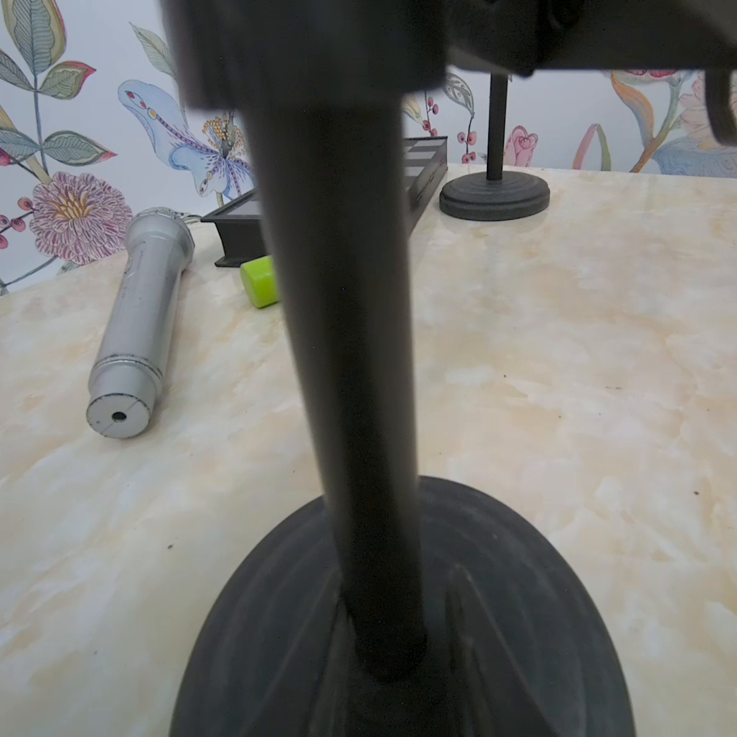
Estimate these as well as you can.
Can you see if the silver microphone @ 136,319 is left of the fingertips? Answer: yes
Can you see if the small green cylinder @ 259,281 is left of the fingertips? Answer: yes
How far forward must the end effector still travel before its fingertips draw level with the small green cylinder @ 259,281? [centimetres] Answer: Around 21.3 cm forward.
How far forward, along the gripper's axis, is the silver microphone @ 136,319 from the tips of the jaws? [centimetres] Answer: About 15.7 cm.
